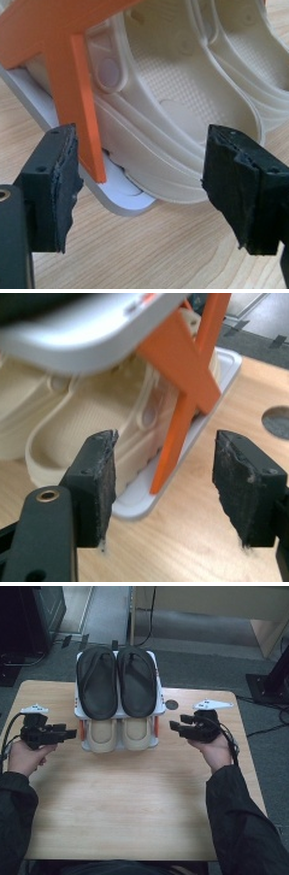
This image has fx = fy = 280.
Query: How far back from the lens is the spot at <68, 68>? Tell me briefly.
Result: 14.4 centimeters.
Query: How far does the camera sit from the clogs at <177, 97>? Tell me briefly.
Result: Close to 20.6 centimeters.
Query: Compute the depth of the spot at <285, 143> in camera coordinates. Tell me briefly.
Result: That's 30.3 centimeters.
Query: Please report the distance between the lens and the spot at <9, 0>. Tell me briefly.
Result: The depth is 18.8 centimeters.
